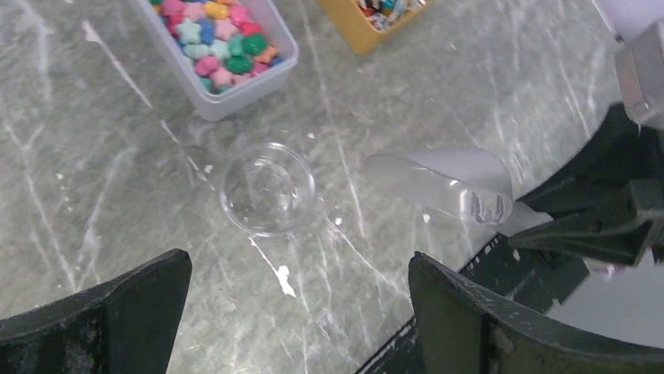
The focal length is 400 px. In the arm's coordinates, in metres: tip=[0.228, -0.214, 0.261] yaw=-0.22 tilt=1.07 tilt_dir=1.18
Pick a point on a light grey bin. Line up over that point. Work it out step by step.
Light grey bin: at (215, 106)
Going straight down, the gripper lands at: (229, 267)
Error right in the picture ≈ -0.024 m
Error up in the picture ≈ 0.138 m
Picture right, in the arm's axes = (cos(yaw), sin(yaw)) = (cos(-0.22), sin(-0.22)) = (0.976, -0.218)
Picture up, in the arm's axes = (-sin(yaw), cos(yaw)) = (0.218, 0.976)
Move = error right × picture right + error up × picture up = -0.024 × (0.976, -0.218) + 0.138 × (0.218, 0.976) = (0.007, 0.140) m
Goal = tip + move = (0.228, -0.214) + (0.007, 0.140) = (0.235, -0.074) m
Distance to move = √(0.007² + 0.140²) = 0.140 m
Lined up before the move (within 0.02 m)? 0.140 ≥ 0.02, so no
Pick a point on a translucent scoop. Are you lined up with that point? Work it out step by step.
Translucent scoop: at (476, 197)
Going straight down, the gripper lands at: (229, 267)
Error right in the picture ≈ 0.149 m
Error up in the picture ≈ 0.049 m
Picture right, in the arm's axes = (cos(yaw), sin(yaw)) = (cos(-0.22), sin(-0.22)) = (0.976, -0.218)
Picture up, in the arm's axes = (-sin(yaw), cos(yaw)) = (0.218, 0.976)
Move = error right × picture right + error up × picture up = 0.149 × (0.976, -0.218) + 0.049 × (0.218, 0.976) = (0.156, 0.015) m
Goal = tip + move = (0.228, -0.214) + (0.156, 0.015) = (0.384, -0.199) m
Distance to move = √(0.156² + 0.015²) = 0.157 m
Lined up (within 0.02 m)? 0.157 ≥ 0.02, so no
